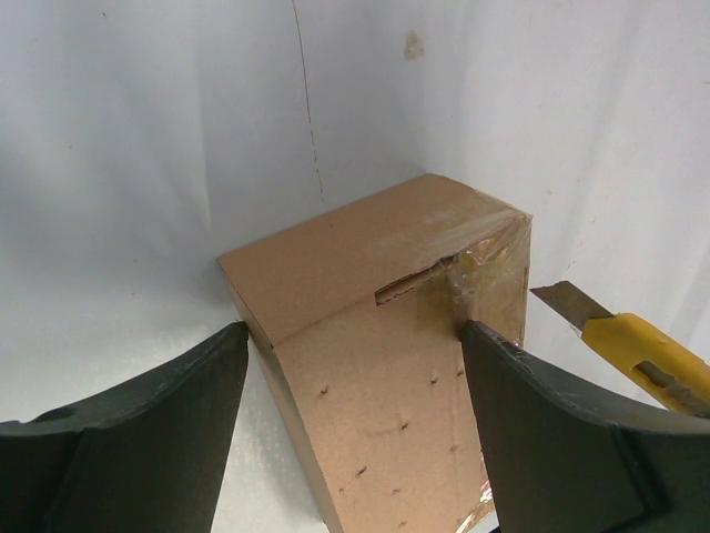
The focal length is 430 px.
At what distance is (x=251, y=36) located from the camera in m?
0.122

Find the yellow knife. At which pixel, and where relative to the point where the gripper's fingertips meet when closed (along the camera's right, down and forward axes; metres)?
(632, 344), offset (0.082, 0.004, -0.024)

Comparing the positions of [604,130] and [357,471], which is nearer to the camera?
[357,471]

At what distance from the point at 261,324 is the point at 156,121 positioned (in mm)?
63

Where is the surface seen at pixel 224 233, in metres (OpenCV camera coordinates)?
(-0.044, -0.012, 0.143)

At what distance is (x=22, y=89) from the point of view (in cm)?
10.1

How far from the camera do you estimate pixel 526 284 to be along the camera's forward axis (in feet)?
0.521

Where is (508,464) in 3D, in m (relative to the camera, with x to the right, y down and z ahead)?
(0.036, 0.047, 0.104)

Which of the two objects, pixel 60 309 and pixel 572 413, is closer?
pixel 572 413

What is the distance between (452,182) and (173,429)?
0.126 m

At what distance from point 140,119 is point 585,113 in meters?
0.200

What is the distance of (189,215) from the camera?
0.440 feet

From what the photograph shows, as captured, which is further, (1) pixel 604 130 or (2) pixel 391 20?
(1) pixel 604 130

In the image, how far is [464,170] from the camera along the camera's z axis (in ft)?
0.613

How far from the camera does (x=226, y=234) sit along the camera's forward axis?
0.143m

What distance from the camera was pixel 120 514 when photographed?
69 millimetres

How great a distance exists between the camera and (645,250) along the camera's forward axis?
1.036 ft

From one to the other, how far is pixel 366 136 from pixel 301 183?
3.0 cm
